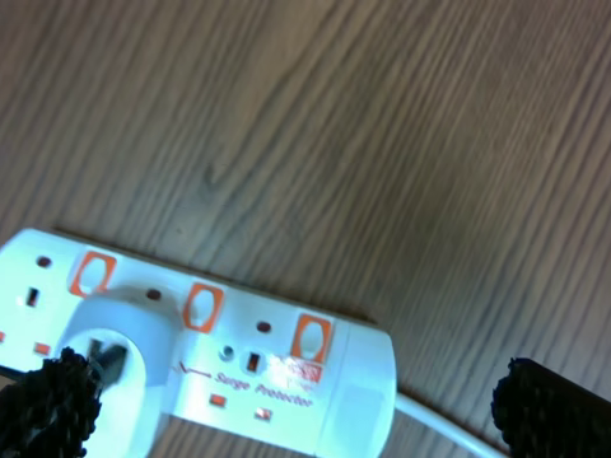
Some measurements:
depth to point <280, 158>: 22.1cm
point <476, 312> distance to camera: 22.1cm
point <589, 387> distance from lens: 22.1cm
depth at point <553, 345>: 22.1cm
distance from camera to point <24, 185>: 21.9cm
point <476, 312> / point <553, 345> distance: 4.6cm
